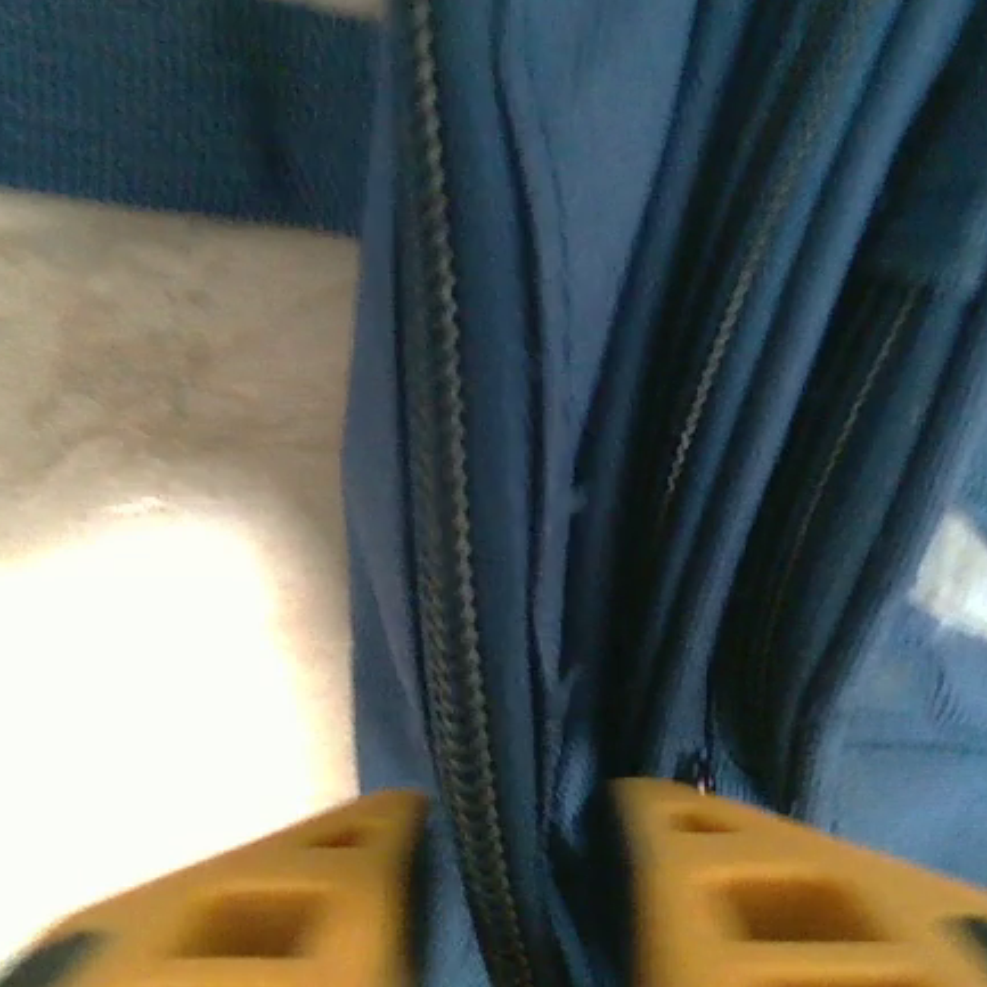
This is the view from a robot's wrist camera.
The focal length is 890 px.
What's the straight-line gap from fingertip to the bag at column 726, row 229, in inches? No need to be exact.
3
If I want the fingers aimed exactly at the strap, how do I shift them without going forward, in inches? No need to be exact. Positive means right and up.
-2, +3
